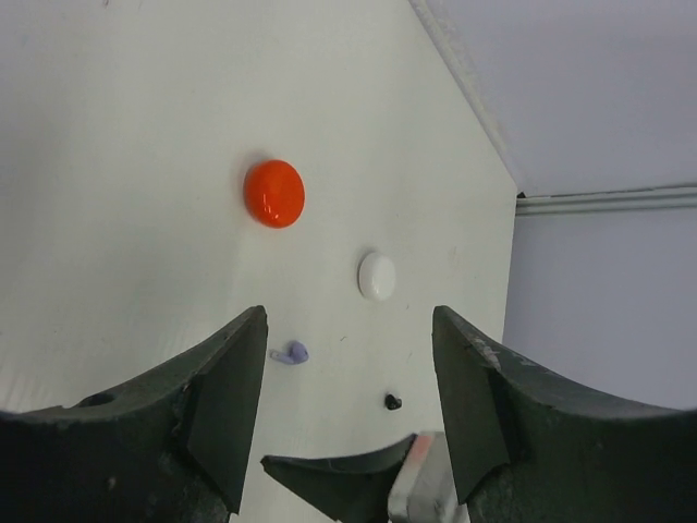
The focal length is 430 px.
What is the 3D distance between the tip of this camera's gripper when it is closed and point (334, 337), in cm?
24.2

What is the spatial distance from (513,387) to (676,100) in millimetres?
677

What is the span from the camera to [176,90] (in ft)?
0.836

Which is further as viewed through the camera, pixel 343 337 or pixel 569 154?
pixel 569 154

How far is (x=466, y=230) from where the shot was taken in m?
0.645

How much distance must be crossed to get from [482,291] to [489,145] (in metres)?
0.253

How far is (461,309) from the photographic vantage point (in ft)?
2.074

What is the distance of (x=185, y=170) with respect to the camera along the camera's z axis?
26.1 centimetres

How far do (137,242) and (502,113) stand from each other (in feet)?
1.962

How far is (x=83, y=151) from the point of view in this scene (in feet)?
0.700

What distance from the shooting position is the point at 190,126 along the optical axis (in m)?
0.263

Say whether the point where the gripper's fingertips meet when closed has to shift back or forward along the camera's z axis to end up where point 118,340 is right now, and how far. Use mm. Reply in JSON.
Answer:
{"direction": "forward", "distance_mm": 80}

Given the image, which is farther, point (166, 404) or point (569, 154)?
point (569, 154)

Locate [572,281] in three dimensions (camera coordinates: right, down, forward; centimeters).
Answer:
(42.6, 4.1, 82.9)

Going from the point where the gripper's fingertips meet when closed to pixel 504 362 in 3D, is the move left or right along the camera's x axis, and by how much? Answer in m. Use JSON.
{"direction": "right", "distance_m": 0.036}

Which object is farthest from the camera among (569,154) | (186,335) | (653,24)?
(569,154)

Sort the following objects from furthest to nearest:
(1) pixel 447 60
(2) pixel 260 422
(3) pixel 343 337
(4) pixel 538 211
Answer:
1. (4) pixel 538 211
2. (1) pixel 447 60
3. (3) pixel 343 337
4. (2) pixel 260 422

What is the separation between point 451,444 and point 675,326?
2.604 ft

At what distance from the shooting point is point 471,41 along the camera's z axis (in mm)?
540

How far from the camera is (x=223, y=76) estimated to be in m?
0.282

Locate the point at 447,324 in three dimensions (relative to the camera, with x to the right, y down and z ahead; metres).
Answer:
(0.027, 0.019, 0.127)

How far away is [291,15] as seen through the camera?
33.3cm

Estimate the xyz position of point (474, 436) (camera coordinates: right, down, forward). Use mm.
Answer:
(28, 42, 100)

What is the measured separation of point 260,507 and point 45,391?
18.3 centimetres

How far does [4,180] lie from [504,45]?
54.3 cm

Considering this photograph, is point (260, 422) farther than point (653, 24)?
No

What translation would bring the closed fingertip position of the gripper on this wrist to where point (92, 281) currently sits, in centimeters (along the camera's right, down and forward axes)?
(-13.4, -0.8, 6.8)
